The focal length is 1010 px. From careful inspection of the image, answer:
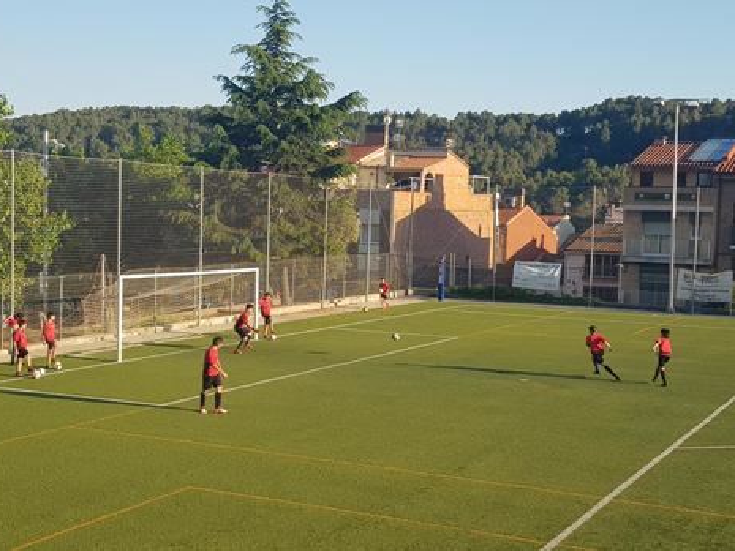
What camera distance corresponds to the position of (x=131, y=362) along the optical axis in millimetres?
30338

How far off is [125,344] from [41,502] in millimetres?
19322

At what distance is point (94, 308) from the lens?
1384 inches

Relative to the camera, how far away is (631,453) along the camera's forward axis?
63.5 ft

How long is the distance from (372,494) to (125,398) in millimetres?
10246

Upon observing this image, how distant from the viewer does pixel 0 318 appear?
103ft

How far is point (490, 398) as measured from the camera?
83.1 ft

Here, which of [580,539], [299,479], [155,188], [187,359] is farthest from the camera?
[155,188]

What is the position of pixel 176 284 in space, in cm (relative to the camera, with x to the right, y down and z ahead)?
(-745, 37, 3915)

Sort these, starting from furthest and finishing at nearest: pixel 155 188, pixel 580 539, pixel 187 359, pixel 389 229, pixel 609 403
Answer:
1. pixel 389 229
2. pixel 155 188
3. pixel 187 359
4. pixel 609 403
5. pixel 580 539

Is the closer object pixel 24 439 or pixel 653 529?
pixel 653 529

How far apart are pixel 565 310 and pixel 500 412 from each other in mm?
32015

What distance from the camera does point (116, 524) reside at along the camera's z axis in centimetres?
1400

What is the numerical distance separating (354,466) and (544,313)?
3572cm

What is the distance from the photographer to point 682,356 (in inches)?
1383

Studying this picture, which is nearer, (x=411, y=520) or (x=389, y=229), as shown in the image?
(x=411, y=520)

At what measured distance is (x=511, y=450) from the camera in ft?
63.4

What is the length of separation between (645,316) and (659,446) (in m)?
32.7

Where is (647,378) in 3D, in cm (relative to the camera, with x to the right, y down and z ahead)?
(824, 303, 2962)

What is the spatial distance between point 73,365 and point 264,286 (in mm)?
16387

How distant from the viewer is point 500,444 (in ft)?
65.3

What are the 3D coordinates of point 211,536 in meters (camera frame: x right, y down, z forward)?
(-2.11, 3.52, 13.56)

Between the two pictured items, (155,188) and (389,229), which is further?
(389,229)
